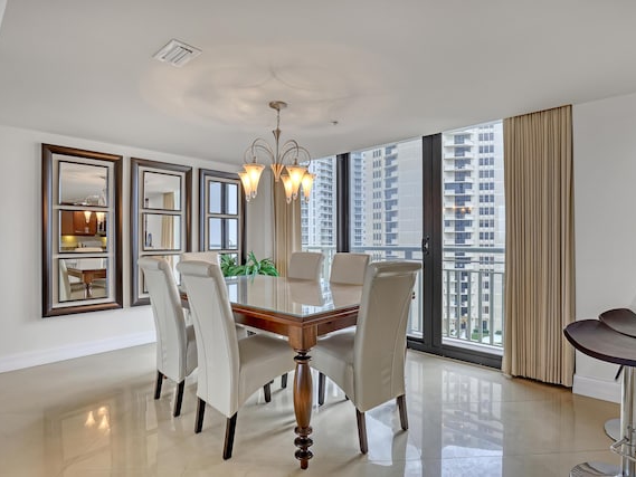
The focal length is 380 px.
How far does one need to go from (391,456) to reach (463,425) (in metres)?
0.64

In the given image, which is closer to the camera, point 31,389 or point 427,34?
point 427,34

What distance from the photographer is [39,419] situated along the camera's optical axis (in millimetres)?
2632

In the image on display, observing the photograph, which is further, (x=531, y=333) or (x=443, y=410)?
(x=531, y=333)

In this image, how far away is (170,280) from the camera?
8.58 ft

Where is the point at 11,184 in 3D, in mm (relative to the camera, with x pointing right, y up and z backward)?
(-2902, 509, -3694)

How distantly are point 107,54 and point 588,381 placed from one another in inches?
158

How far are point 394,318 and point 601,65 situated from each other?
2.01 metres

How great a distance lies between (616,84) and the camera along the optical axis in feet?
8.45

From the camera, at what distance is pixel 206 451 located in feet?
7.27

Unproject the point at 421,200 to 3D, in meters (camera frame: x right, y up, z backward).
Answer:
(1.12, 0.41, -4.07)

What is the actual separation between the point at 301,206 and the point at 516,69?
3384 millimetres

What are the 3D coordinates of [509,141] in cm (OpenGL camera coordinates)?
(170, 86, -333)

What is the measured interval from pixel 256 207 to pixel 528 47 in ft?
14.1

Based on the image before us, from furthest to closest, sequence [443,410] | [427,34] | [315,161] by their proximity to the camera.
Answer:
[315,161] > [443,410] > [427,34]

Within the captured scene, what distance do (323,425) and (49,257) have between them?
3192 millimetres

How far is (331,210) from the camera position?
5126 millimetres

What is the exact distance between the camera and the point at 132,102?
9.81 ft

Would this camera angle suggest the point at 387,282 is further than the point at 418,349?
No

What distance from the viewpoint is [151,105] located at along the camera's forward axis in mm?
3055

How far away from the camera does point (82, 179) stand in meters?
4.09

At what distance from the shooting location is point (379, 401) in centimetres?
223

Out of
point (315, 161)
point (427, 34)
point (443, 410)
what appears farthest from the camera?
point (315, 161)
